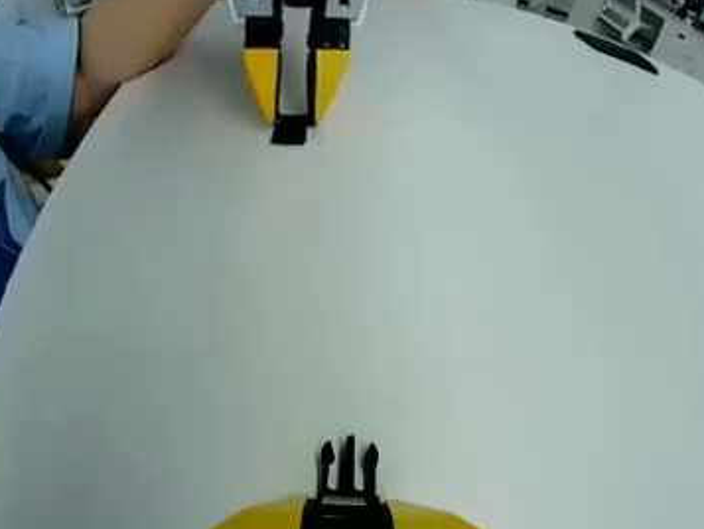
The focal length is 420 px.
- depth excess of the surface at column 488, row 200 over the surface at column 628, row 508: 10.0 centimetres
- depth excess of the surface at column 419, row 34 over the surface at column 117, row 16: 13.5 centimetres
- depth excess of the surface at column 695, row 200 over the surface at column 154, row 342: 11.1 centimetres
- the surface at column 598, row 306 depth estimate: 17.6 centimetres
